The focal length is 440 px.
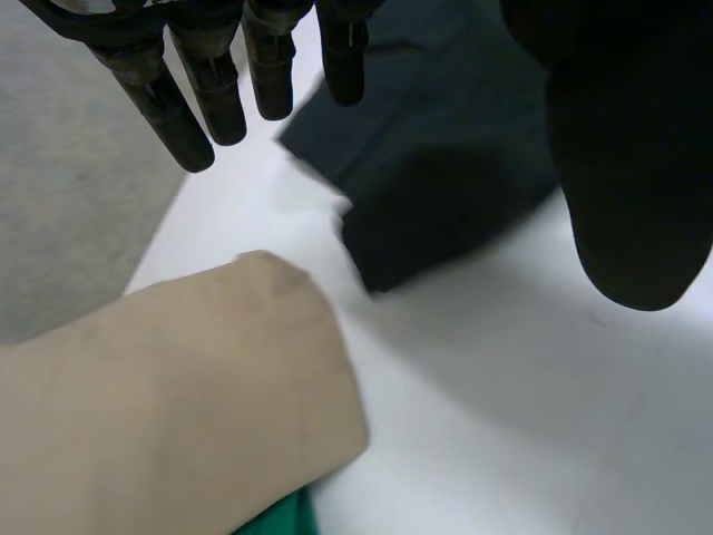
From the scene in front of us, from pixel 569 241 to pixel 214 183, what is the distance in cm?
38.6

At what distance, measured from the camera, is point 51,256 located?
0.465 m

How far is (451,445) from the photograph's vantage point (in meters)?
0.199

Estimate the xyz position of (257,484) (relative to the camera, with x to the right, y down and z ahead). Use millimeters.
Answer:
(-47, 100, 205)

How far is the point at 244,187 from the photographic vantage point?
1.404 ft

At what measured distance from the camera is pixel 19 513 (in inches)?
7.61

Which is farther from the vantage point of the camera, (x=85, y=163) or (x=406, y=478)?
(x=85, y=163)

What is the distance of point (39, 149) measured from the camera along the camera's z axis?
439 mm

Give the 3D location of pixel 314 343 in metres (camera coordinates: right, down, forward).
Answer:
(-0.025, 0.043, 0.257)

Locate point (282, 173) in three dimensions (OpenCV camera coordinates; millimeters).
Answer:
(-68, -88, 395)

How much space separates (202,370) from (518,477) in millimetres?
171

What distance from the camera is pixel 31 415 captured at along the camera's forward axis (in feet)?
0.742

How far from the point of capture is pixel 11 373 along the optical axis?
244 millimetres

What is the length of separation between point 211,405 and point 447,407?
0.406 ft

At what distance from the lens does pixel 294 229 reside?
0.344m

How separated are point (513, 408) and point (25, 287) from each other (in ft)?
1.625

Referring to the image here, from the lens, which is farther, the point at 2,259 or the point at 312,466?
the point at 2,259

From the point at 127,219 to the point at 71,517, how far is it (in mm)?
388

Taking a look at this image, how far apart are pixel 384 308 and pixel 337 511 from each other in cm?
10.6

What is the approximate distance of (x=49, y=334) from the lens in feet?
0.883

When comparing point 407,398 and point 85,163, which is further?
point 85,163
